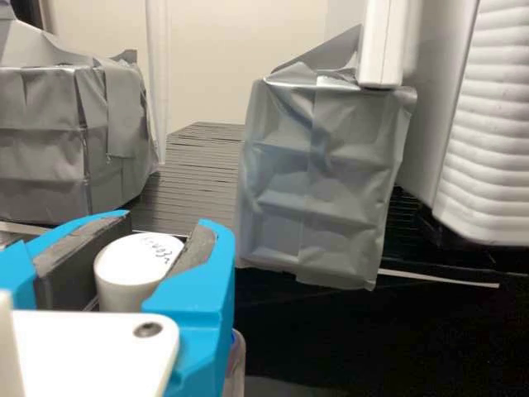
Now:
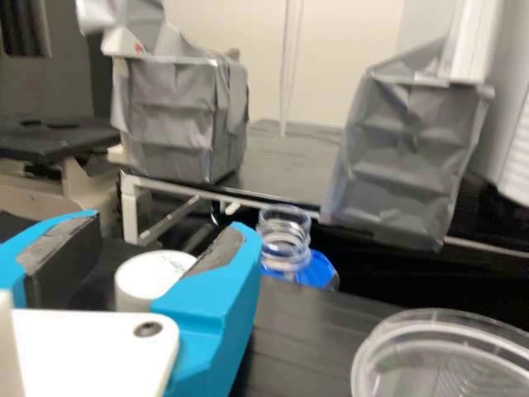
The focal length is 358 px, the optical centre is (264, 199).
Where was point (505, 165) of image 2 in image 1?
[439, 184]
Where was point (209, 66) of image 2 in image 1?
[65, 76]
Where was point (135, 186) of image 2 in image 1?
[2, 232]
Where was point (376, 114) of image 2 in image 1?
[276, 130]
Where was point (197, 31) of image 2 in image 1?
[118, 29]
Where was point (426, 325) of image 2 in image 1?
out of view
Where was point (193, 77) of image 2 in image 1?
[46, 91]
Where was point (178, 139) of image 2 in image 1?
[41, 172]
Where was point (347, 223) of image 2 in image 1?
[261, 266]
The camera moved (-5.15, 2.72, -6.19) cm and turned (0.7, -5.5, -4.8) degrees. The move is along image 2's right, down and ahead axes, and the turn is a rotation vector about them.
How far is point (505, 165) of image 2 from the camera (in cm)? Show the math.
In image 1: (439, 184)
Lens distortion: small
Without the rotation = (439, 184) rotated by (-0.7, 5.5, 4.8) degrees = (484, 205)
Shift in y = 205 - 165 = 40 px
Pixels from centre = 205 - 199 = 6 px
Depth = (focal length * move down - pixels from centre * move ahead) / shift = (358 * 2.72 - 6 * (-6.19)) / 40 = (973.76 - (-37.14)) / 40 = 1010.9 / 40 = 25.3 cm
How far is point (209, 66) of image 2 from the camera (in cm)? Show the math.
In image 1: (65, 76)
Lens distortion: small
Without the rotation = (65, 76) rotated by (-0.7, 5.5, 4.8) degrees = (119, 72)
Shift in x = 119 - 209 = -90 px
Pixels from centre = 119 - 264 = -145 px
Depth = (focal length * move right - pixels from centre * move ahead) / shift = (358 * (-5.15) - (-145) * (-6.19)) / (-90) = (-1843.7 - 897.55) / (-90) = -2741.25 / (-90) = 30.5 cm
